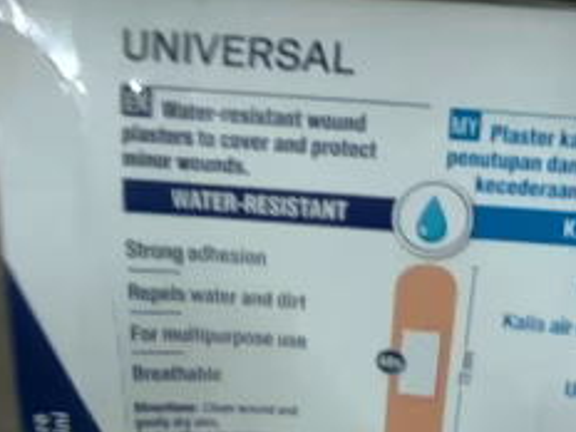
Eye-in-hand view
Query: what depth is the spot at (535, 247) at
Result: 83 millimetres
Query: What distance is the spot at (204, 425) from the camera at?
Result: 93 millimetres
Query: What distance separates the spot at (182, 162) from the camera?
Result: 85 millimetres
Query: From where this photo was taken, how far away is the spot at (358, 68)?
Result: 81 millimetres
Query: Roughly how far is the spot at (254, 261) from the spot at (535, 247) in the actual scene?
Result: 30 millimetres
Query: For the log: distance between the spot at (204, 425) and the spot at (341, 192)?
Result: 32 millimetres
